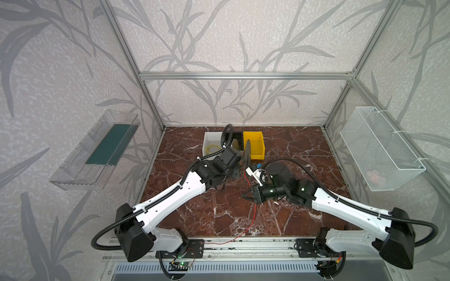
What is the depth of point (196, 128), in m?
1.229
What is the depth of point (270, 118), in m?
1.245
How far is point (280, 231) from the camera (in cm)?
80.4
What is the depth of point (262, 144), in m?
1.041
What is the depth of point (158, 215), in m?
0.421
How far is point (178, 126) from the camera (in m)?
1.253
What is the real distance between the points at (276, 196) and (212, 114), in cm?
77.2
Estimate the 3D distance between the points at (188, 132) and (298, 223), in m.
0.868
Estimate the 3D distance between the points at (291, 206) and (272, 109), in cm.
63.0
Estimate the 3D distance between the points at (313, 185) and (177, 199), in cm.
41.2
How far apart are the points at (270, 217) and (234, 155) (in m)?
0.470
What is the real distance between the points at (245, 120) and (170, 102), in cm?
51.8
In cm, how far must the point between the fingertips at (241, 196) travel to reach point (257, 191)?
10.7
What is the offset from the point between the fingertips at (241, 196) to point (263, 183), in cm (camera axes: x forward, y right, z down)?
-5.6, 7.8, -6.6
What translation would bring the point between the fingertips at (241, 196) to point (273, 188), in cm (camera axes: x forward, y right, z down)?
-7.4, 11.3, -5.4
